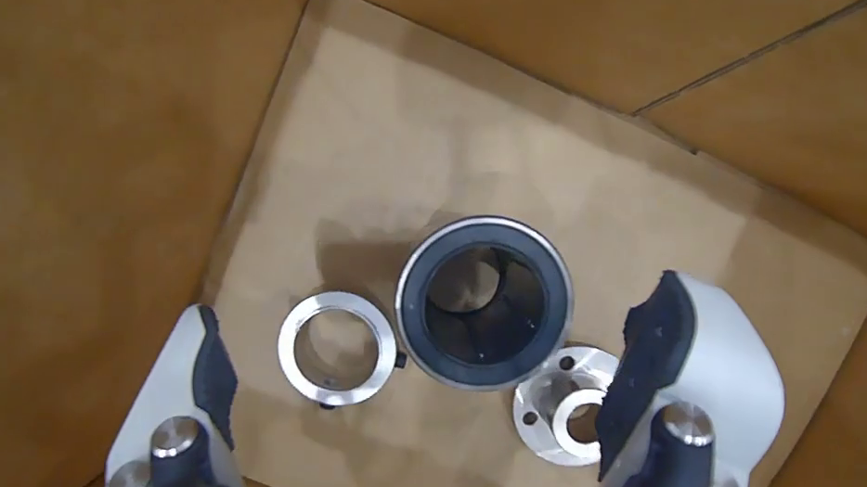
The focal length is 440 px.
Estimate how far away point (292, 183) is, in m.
0.188
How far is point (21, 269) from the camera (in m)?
0.095
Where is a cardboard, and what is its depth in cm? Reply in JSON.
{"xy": [393, 129], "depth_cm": 18.5}
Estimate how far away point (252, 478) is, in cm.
20.6
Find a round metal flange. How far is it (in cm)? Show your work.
Location: (578, 374)
Opposite edges: (549, 462), (572, 346)
Apparent span = sqrt((572 - 549)^2 + (462 - 346)^2) = 118 px
Real span ≈ 5.4 cm
Depth = focal length * real span / apparent span = 440 * 5.4 / 118 = 20.1 cm
